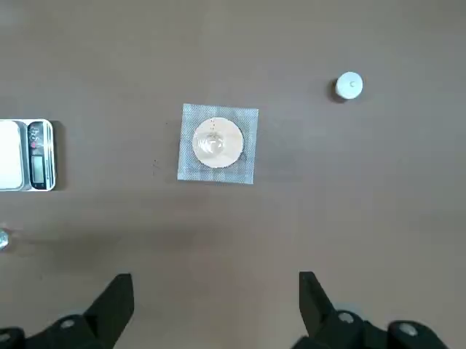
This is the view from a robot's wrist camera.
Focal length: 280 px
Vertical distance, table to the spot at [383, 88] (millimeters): 0
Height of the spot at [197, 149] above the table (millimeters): 139
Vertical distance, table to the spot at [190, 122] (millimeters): 124
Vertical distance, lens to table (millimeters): 595
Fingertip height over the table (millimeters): 444
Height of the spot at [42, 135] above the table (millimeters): 20
